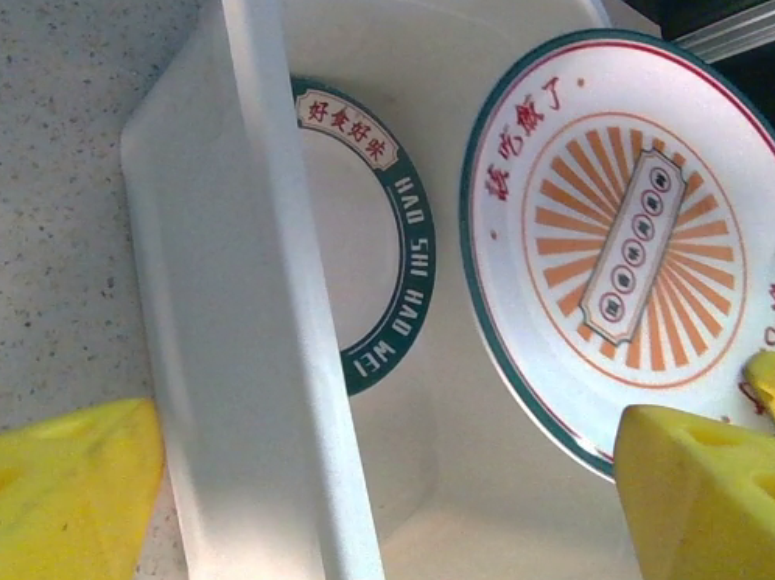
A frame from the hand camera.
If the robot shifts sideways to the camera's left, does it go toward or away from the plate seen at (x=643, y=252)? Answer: away from
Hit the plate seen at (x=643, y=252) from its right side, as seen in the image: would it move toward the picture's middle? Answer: yes
